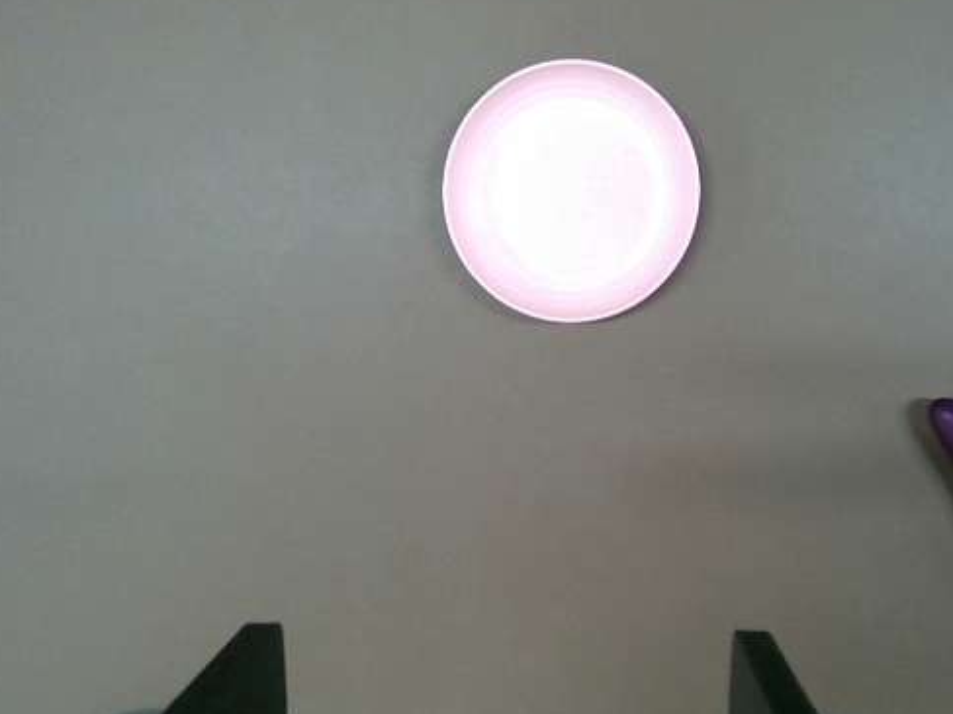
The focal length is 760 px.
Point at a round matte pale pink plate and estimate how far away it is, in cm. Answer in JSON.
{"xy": [570, 192], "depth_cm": 60.1}
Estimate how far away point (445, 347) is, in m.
0.630
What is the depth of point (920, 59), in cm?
58.7
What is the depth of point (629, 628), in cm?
66.8
